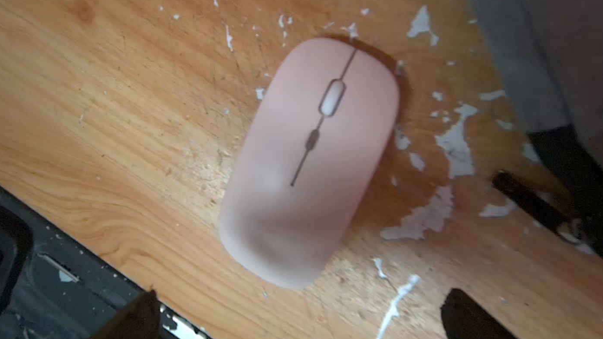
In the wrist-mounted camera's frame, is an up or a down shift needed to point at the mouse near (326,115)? Up.
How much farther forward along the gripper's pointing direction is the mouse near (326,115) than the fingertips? 2.0 in.
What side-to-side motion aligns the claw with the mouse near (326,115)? 0.3 in to the right.
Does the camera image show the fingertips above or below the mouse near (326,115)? Below.
